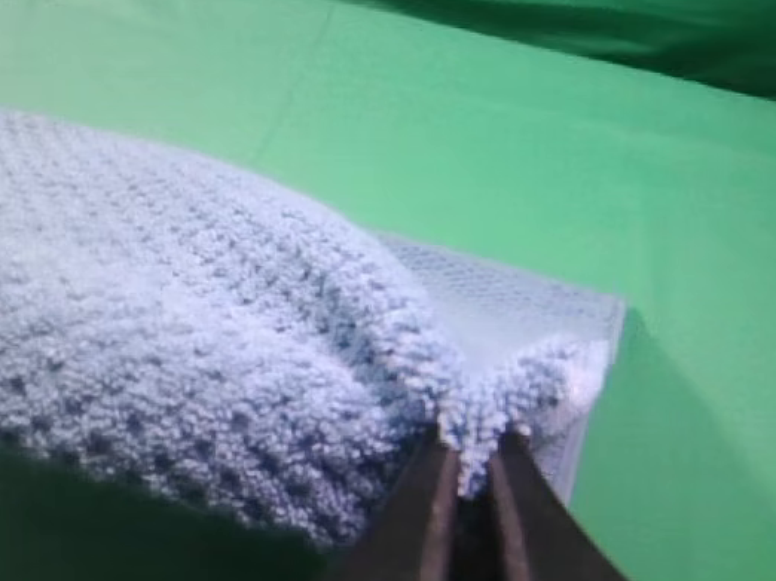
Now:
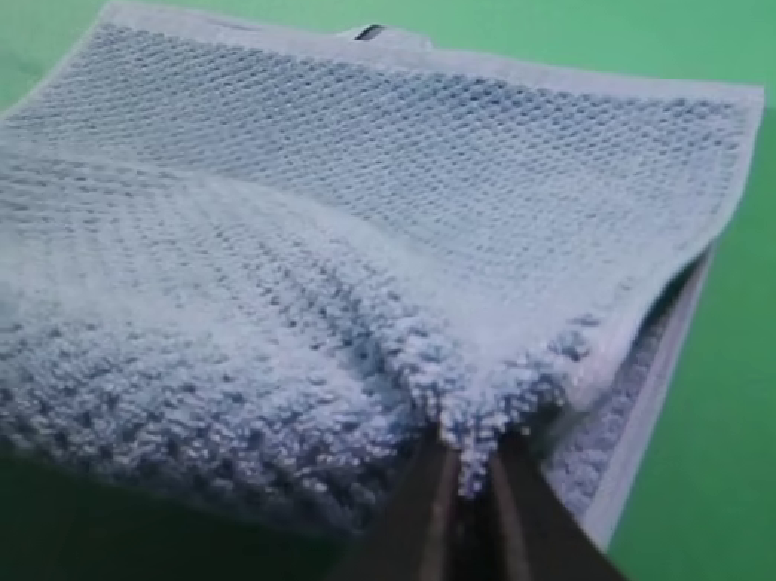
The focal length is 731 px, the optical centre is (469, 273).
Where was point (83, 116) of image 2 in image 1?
out of view
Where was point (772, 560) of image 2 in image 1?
out of view
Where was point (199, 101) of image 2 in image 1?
out of view
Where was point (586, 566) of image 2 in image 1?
on the gripper
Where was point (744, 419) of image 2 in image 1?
out of view
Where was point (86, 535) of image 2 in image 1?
out of view
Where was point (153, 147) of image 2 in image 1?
out of view
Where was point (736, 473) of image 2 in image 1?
out of view
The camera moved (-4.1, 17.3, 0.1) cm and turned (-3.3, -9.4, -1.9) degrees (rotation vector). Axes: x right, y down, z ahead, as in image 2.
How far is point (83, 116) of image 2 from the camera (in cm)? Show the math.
In image 1: out of view, so can't triangulate
Depth by eye ≈ 41.2 cm
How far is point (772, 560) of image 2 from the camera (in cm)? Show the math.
In image 1: out of view, so can't triangulate
Depth by eye ≈ 29.6 cm
